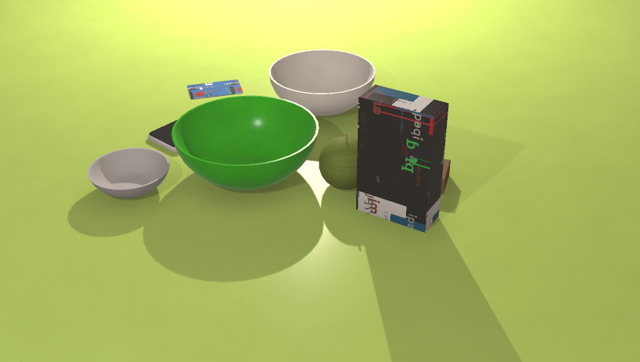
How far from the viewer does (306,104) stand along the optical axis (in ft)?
3.84

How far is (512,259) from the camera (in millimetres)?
917

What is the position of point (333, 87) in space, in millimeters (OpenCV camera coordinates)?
(22, -152, 1286)

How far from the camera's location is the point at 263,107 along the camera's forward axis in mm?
1131

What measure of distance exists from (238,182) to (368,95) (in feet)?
0.66

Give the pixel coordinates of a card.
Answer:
(214, 89)

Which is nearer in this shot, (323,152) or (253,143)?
(323,152)

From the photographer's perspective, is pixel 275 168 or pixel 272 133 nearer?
pixel 275 168

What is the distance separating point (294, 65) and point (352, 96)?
0.512ft

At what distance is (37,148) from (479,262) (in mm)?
653

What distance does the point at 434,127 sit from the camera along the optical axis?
88.7 centimetres

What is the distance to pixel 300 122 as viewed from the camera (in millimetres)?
1104

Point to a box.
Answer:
(400, 156)

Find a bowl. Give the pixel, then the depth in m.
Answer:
(245, 140), 1.130 m

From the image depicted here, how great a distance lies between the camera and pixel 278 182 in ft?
3.48

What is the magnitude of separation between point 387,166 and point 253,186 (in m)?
0.18

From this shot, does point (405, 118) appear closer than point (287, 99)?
Yes

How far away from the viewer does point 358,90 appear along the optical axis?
1.17 meters

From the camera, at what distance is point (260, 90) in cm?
129.9

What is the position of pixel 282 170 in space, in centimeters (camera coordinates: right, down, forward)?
(-4.7, -1.3, 99.5)
